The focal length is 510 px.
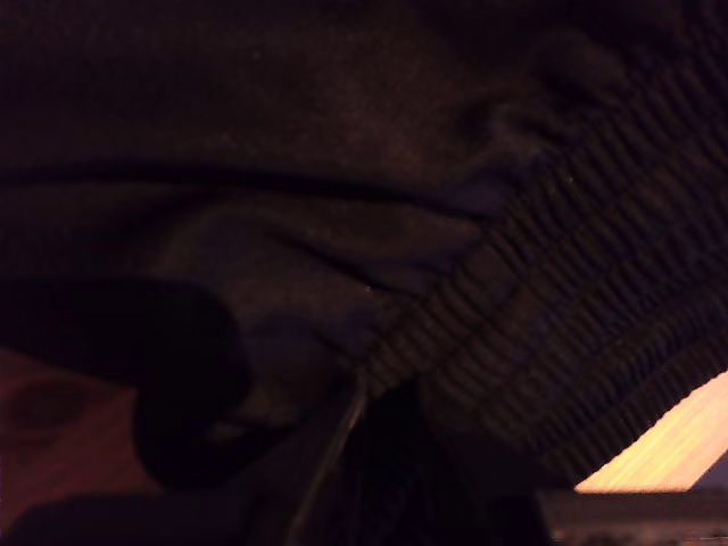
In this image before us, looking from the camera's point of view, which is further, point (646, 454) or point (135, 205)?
point (646, 454)

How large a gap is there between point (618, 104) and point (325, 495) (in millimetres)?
113

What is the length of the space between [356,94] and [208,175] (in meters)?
0.036

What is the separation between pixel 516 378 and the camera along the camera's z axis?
133 mm

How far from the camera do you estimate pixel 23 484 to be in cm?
11.5

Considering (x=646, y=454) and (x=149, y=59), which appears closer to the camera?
(x=149, y=59)

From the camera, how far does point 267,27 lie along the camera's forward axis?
0.102m

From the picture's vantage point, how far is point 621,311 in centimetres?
13.7

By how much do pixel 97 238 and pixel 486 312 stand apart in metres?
0.090

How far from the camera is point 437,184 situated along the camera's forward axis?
0.398 ft

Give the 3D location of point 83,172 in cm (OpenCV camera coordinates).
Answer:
(-5.9, -2.2, 10.4)

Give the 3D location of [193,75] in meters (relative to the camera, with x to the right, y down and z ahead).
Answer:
(-0.036, -0.041, 0.102)

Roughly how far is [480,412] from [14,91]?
12.2cm

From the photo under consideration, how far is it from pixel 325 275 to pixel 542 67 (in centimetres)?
7.2

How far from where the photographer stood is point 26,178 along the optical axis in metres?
0.102

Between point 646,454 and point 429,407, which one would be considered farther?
point 646,454

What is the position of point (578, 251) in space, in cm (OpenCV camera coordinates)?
(5.1, -0.8, 13.1)

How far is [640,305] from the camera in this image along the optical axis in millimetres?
138

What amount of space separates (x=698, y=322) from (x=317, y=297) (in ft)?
0.346

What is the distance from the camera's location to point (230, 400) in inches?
4.67

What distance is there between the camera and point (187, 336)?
11.4cm
